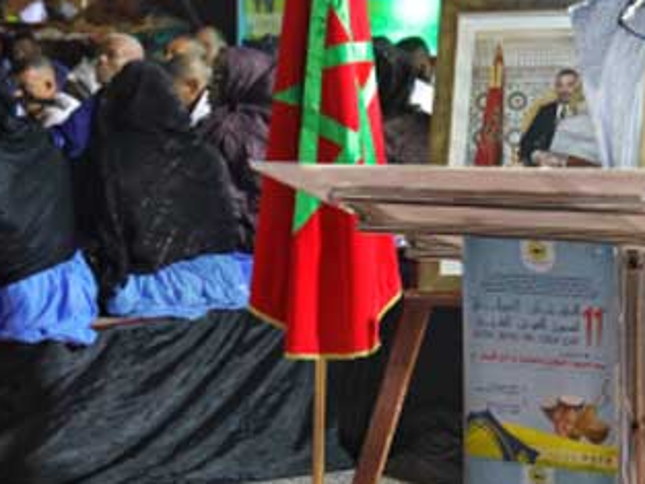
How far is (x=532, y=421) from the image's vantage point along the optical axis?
2.89 metres

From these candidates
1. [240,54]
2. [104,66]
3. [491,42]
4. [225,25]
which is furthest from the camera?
[225,25]

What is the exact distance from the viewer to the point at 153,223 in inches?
236

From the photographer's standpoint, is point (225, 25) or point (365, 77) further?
point (225, 25)

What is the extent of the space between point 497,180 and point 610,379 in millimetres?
433

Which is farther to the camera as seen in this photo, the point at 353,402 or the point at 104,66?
the point at 104,66

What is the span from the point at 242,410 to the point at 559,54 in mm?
2105

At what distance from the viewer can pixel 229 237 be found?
6.27m

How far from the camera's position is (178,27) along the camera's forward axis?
14.2 meters

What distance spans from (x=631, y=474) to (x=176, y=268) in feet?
11.0

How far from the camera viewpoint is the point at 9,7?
17.7 meters

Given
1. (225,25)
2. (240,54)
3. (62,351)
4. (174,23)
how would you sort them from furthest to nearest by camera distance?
1. (225,25)
2. (174,23)
3. (240,54)
4. (62,351)

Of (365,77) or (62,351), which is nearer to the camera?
(365,77)

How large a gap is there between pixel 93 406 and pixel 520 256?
3.06 metres

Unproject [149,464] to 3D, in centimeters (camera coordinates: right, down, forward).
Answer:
(-58, 75, 585)

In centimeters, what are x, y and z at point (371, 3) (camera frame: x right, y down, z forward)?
(36, -172, 1250)

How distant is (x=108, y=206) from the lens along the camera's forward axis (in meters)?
5.96

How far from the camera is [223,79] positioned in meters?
6.74

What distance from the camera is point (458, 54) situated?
462 centimetres

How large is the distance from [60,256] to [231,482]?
1010 mm

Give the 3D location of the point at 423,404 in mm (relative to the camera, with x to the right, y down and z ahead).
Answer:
(373, 601, 6373)

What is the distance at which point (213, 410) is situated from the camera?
5.97 metres

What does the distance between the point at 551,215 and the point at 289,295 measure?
2.15 m
